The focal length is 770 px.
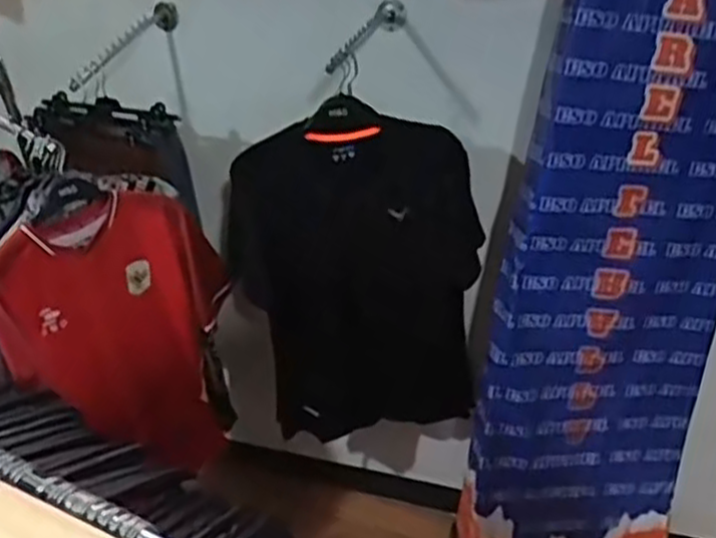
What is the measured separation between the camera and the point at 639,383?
1439 mm

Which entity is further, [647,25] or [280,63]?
[280,63]

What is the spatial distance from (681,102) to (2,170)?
135.1 cm

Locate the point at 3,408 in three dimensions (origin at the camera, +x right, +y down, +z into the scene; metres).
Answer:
(-0.574, 0.225, 1.242)

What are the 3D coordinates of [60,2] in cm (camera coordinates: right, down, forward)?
(-66.8, -59.8, 172.3)

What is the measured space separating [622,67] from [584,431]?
68.1cm

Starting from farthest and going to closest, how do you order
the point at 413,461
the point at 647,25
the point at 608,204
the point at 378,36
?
1. the point at 413,461
2. the point at 378,36
3. the point at 608,204
4. the point at 647,25

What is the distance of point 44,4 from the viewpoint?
1725mm

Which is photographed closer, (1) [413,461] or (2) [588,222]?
(2) [588,222]

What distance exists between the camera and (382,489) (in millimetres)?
1927

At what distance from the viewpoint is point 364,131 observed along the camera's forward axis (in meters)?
1.367

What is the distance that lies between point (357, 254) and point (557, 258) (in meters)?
0.379

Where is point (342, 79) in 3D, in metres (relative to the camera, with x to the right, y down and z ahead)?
(-0.027, -0.332, 1.348)

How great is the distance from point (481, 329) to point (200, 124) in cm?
84.0

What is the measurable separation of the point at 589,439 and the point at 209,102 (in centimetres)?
113.1

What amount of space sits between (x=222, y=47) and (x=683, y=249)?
106.9cm

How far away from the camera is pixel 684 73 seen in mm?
1185

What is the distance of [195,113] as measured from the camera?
73.12 inches

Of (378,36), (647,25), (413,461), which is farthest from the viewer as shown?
(413,461)

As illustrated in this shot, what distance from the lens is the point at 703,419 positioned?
162.4 centimetres

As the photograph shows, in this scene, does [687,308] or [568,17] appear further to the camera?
[687,308]

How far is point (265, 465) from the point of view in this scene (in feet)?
6.324

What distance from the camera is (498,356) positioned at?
1364 mm
